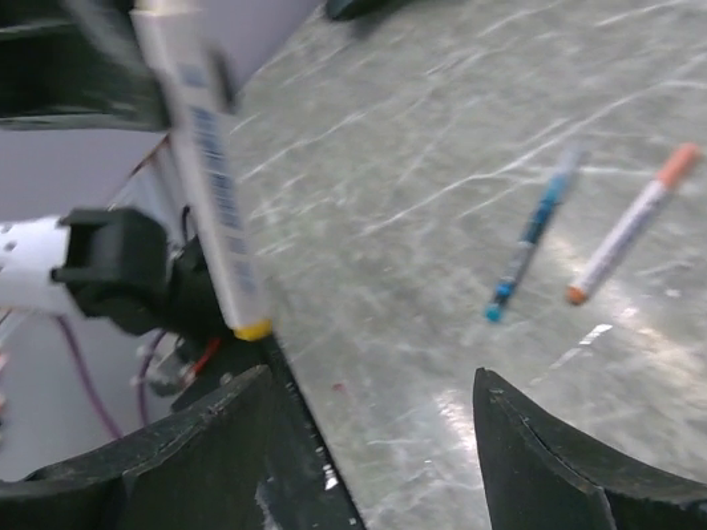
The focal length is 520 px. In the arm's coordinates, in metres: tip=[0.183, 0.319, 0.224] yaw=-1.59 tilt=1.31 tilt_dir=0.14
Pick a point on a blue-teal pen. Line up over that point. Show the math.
Blue-teal pen: at (572, 158)
Spot straight below the gripper: (559, 461)
Offset right in the picture ≈ 0.035 m
Offset up in the picture ≈ 0.211 m
Picture right, in the arm's axes = (cos(yaw), sin(yaw)) = (cos(-1.59), sin(-1.59)) = (-0.019, -1.000)
Picture up, in the arm's axes = (-sin(yaw), cos(yaw)) = (1.000, -0.019)
Move = offset right × picture right + offset up × picture up = 0.035 × (-0.019, -1.000) + 0.211 × (1.000, -0.019) = (0.210, -0.039) m
New position = tip + move = (0.183, 0.319) + (0.210, -0.039) = (0.393, 0.280) m
Length of the move = √(0.210² + (-0.039)²) = 0.214 m
Already lined up (within 0.02 m)? 0.214 ≥ 0.02, so no
